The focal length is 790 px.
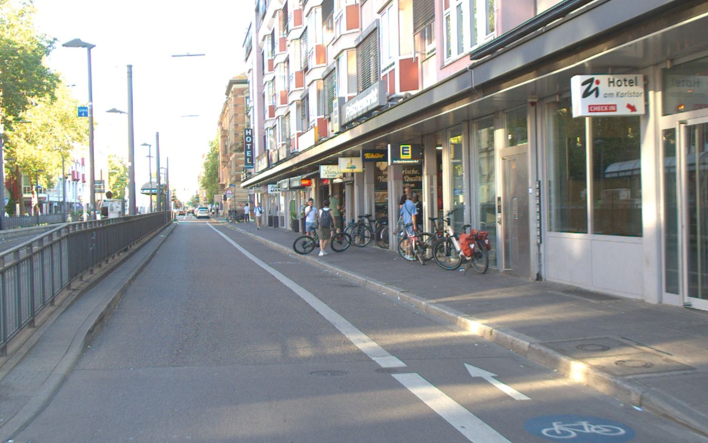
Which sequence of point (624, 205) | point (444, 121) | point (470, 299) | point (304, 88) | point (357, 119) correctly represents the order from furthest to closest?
point (304, 88) → point (357, 119) → point (444, 121) → point (624, 205) → point (470, 299)

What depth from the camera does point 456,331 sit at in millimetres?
9878

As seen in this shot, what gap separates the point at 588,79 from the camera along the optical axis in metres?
11.9

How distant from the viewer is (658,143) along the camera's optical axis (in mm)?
10254

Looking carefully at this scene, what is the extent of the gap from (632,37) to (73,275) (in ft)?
28.0

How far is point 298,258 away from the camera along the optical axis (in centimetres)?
2555

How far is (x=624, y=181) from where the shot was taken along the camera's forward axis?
13844mm

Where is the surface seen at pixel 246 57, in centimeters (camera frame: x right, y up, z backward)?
(-956, 1384, -6939)

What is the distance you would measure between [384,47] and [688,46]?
13.6 m

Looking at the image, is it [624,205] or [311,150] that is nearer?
[624,205]

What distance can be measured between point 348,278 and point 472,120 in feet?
14.0

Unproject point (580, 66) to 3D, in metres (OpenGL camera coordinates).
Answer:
(2.88, 1.89, -10.10)

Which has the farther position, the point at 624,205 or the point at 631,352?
the point at 624,205

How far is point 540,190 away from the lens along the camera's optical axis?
13.6 m

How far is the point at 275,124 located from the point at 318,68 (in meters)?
18.2

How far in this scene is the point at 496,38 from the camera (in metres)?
13.7

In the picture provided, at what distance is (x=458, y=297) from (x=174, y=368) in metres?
5.74

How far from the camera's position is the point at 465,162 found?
55.4 feet

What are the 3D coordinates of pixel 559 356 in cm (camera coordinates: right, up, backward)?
(197, -123, -765)

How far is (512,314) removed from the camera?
34.0 ft

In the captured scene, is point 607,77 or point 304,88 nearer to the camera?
point 607,77

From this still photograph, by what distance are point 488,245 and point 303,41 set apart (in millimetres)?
26173

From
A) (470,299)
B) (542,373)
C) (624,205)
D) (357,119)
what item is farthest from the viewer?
(357,119)
